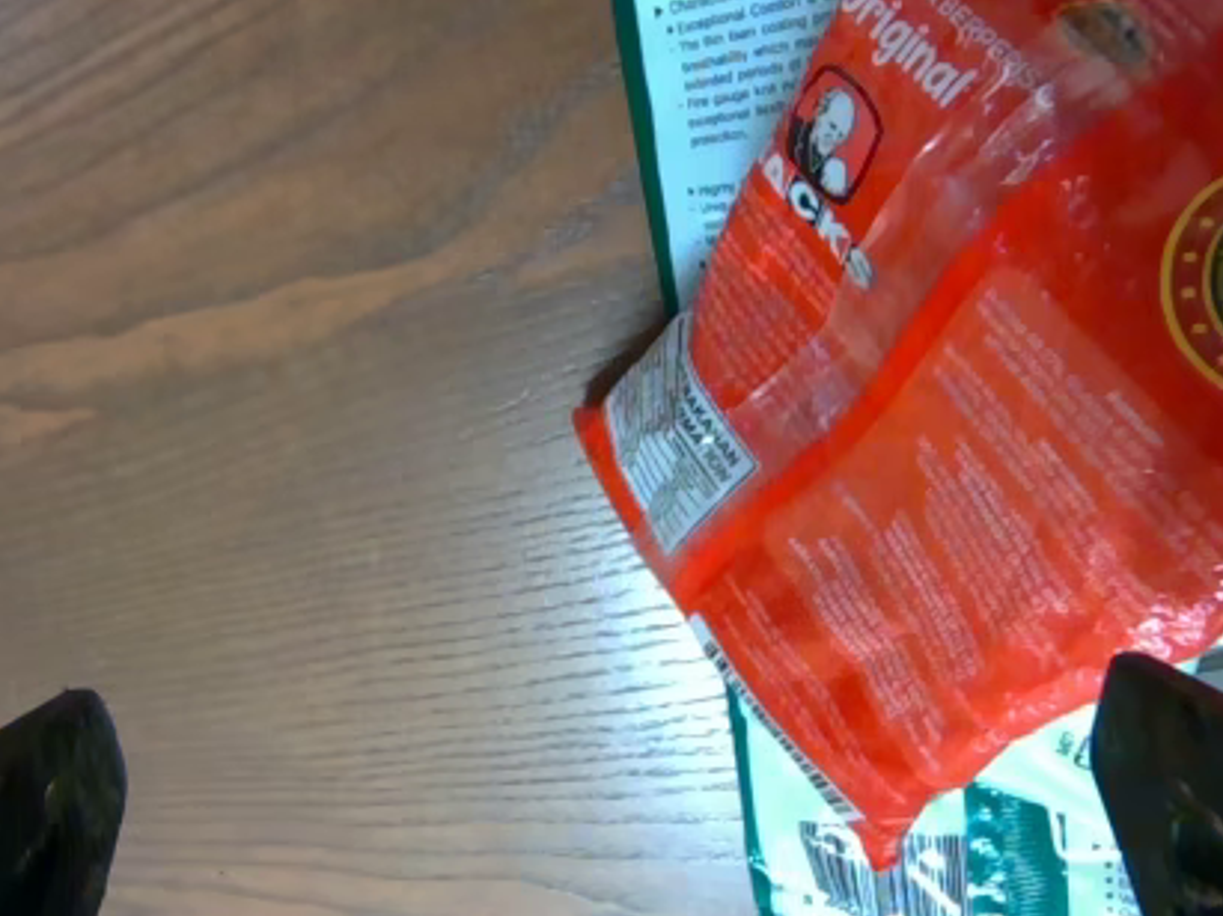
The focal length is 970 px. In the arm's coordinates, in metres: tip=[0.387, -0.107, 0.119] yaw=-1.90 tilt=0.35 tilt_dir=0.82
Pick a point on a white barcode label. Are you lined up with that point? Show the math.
White barcode label: pixel (682, 453)
Going straight down, the gripper lands at: (718, 501)
Error right in the image: about -0.008 m
Error up in the image: about 0.006 m
Image right, in the arm's axes = (cos(yaw), sin(yaw)) = (cos(-1.90), sin(-1.90)) = (-0.323, -0.946)
Image up, in the arm's axes = (-sin(yaw), cos(yaw)) = (0.946, -0.323)
Move = error right * image right + error up * image up = -0.008 * (-0.323, -0.946) + 0.006 * (0.946, -0.323) = (0.008, 0.006) m
Goal = tip + move = (0.387, -0.107) + (0.008, 0.006) = (0.395, -0.101) m
Distance to move = sqrt(0.008^2 + 0.006^2) = 0.010 m
Lined up (within 0.02 m)? 0.010 < 0.02, so yes
